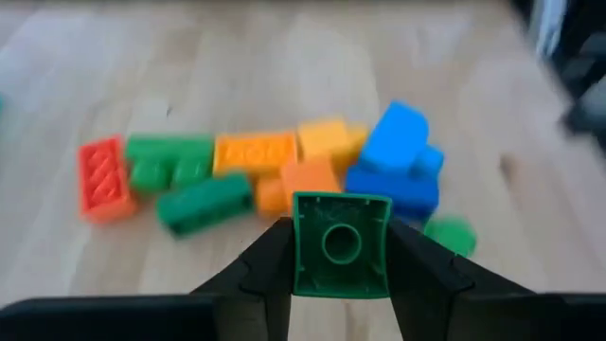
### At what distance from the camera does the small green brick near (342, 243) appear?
roughly 100 millimetres

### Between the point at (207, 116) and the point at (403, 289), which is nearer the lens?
the point at (403, 289)

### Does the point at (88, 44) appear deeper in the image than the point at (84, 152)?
yes

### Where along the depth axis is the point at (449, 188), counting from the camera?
roughly 247 millimetres

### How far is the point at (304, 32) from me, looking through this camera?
roughly 346 millimetres

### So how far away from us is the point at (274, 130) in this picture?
roughly 277 millimetres

